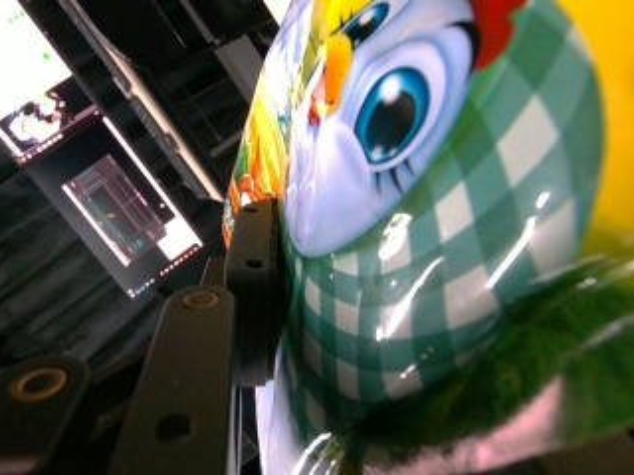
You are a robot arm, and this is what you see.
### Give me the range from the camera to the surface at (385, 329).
0.07 meters.

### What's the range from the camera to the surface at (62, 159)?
1.54 meters.

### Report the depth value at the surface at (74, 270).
2.03 meters.

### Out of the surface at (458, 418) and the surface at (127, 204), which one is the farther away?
The surface at (127, 204).

